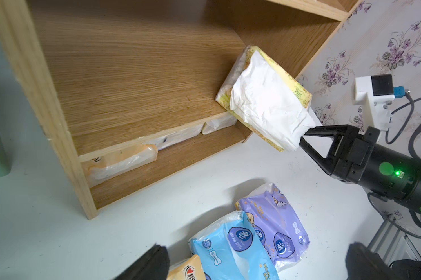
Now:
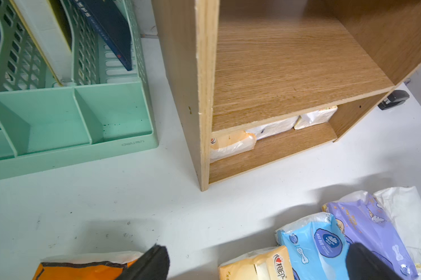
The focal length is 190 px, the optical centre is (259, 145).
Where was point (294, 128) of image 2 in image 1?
[202, 133]
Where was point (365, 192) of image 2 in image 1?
[270, 184]
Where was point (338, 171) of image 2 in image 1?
[248, 169]
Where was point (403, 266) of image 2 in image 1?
[300, 237]
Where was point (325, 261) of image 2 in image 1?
[238, 255]
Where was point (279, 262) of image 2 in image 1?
[190, 272]
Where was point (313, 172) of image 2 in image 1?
[224, 174]
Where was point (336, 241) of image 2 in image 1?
[247, 235]
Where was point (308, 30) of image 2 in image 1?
[204, 38]
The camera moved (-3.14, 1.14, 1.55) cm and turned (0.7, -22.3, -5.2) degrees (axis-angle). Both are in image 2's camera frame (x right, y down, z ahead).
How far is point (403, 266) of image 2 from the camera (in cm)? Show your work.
In image 1: (300, 237)
Lens distortion: small, but non-square pixels can throw off triangulation
Estimated depth ≈ 29.7 cm
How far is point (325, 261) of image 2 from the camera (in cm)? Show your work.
In image 1: (238, 255)
Lens distortion: small, but non-square pixels can throw off triangulation
Estimated depth ≈ 27.4 cm
